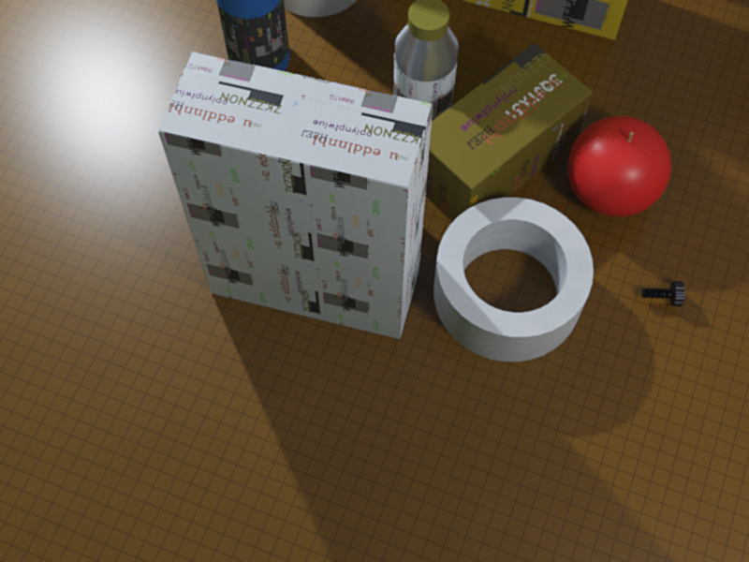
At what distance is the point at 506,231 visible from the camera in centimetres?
79.9

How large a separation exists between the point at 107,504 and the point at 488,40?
49.5 cm

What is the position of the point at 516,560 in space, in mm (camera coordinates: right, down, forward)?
(97, 191, 721)

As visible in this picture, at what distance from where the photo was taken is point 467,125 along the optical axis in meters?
0.794

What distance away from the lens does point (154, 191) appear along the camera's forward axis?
847 mm

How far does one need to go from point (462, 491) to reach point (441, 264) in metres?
0.162

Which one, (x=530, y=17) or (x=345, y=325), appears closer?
(x=345, y=325)

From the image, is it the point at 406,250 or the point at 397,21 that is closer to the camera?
the point at 406,250

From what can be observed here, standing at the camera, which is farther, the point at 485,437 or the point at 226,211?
the point at 485,437

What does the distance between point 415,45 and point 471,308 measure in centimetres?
20.1

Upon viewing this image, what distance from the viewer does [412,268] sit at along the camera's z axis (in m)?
0.750

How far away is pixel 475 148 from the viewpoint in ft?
2.577

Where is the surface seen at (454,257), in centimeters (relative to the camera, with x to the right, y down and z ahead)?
(5.8, -1.7, 76.8)

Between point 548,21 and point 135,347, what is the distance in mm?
449

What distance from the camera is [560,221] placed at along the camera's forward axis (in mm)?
780

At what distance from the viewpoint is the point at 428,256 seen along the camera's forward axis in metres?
0.822

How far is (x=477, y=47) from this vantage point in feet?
2.984
